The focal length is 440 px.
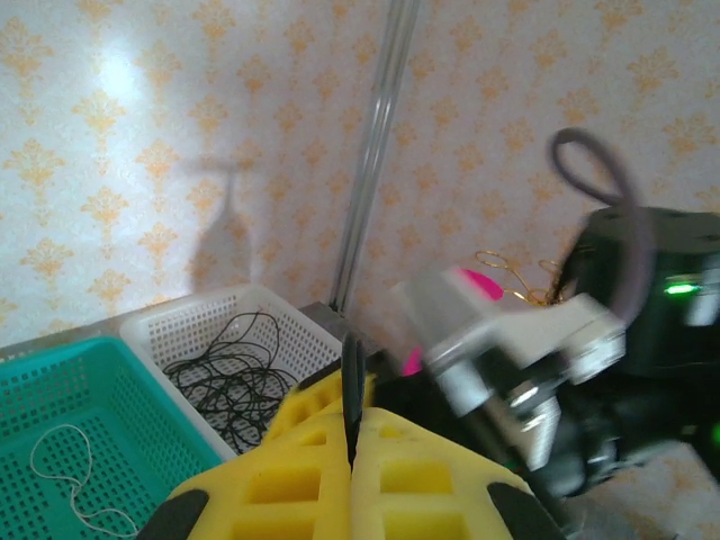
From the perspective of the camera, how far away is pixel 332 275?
40.04 inches

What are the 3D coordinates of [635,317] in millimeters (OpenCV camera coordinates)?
(114, 19, 178)

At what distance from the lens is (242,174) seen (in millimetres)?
714

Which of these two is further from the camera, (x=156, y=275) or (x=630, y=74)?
(x=156, y=275)

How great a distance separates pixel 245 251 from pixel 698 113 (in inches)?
27.19

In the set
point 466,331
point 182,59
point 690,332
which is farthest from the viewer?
point 182,59

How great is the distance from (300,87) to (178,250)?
1.073 ft

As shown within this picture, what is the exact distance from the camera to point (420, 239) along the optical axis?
870 millimetres

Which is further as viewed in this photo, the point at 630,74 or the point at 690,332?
the point at 630,74

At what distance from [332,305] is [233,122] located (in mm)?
508

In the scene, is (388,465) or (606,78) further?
(606,78)

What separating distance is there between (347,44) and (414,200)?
301 mm

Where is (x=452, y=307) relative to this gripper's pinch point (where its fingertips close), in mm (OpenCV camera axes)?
(31, -23, 52)

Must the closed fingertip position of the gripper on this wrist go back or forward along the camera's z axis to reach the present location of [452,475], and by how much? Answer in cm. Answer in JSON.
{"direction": "back", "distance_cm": 2.5}

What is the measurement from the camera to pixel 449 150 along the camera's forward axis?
2.572 feet

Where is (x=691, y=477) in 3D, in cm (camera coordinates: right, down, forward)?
(48.3, 29.6, 63.0)

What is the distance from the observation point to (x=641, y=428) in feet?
0.66

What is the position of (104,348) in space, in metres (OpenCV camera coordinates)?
(-0.349, 0.107, 0.612)

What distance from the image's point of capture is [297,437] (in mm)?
79

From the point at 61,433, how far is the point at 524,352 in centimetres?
66.3

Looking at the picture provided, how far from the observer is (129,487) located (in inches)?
21.40

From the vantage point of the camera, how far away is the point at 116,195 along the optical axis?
0.59 meters

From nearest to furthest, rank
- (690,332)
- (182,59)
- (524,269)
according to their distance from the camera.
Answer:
(690,332), (182,59), (524,269)

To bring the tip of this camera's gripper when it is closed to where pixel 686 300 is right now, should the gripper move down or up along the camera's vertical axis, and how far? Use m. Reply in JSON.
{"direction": "up", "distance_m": 0.023}

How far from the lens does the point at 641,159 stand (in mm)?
593

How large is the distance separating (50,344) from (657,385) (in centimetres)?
70.2

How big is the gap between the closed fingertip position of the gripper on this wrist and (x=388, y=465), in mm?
25
